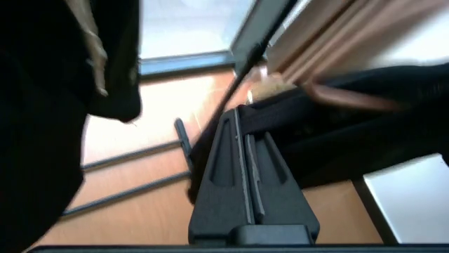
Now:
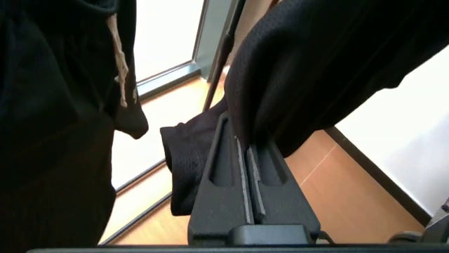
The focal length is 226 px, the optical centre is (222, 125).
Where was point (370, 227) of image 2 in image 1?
out of view
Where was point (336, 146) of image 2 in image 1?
[351, 189]
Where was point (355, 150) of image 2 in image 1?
[370, 201]
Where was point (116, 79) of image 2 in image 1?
[83, 62]
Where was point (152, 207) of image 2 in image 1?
[137, 188]
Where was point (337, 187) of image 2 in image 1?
[336, 234]
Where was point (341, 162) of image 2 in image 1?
[349, 208]
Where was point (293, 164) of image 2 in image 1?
hidden
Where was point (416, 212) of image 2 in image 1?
out of view
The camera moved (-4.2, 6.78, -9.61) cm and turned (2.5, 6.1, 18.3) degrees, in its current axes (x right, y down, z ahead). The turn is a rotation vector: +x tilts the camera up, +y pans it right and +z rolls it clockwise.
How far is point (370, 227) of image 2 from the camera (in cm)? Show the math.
Same point in image 1: out of view, so can't triangulate
Estimated depth ≈ 130.4 cm
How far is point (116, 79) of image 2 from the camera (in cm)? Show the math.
Same point in image 1: (83, 62)
Lens distortion: small
Corrected for the turn = (83, 62) rotated by (-2.5, -6.1, -18.3) degrees = (36, 122)
Shift in x = 36 − 116 = -80 px
Pixels from centre = 36 − 222 = -186 px
Depth = (focal length × move right − pixels from centre × move ahead) / shift = (226 × (-4.2) − (-186) × (-9.61)) / (-80) = (-949.2 − 1787.46) / (-80) = -2736.66 / (-80) = 34.2 cm
